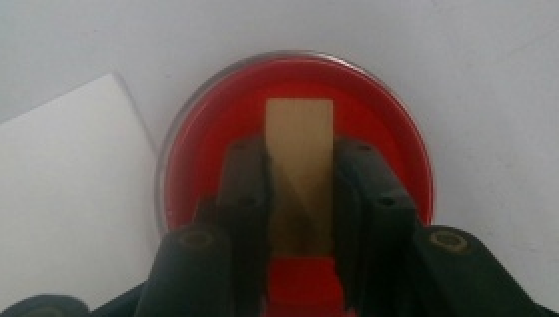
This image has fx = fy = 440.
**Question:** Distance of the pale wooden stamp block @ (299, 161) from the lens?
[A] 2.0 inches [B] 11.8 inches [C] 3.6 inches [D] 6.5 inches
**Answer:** [C] 3.6 inches

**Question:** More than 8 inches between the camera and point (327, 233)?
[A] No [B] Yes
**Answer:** [A] No

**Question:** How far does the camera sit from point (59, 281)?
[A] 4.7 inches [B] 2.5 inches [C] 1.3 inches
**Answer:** [A] 4.7 inches

